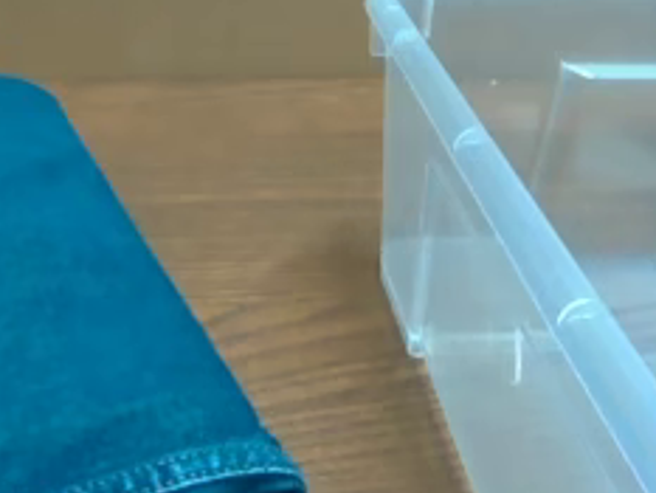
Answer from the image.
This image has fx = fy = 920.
Seen from the camera, the point at (297, 260) lies at a depth of 17.5 inches.
Seen from the camera, the point at (373, 474) lies at a depth of 13.2 inches.
Seen from the camera, the point at (522, 395) lies at a depth of 10.2 inches.
Seen from the camera, the point at (206, 443) lies at a depth of 11.1 inches.
Seen from the camera, the point at (204, 302) lies at a depth of 16.1 inches.
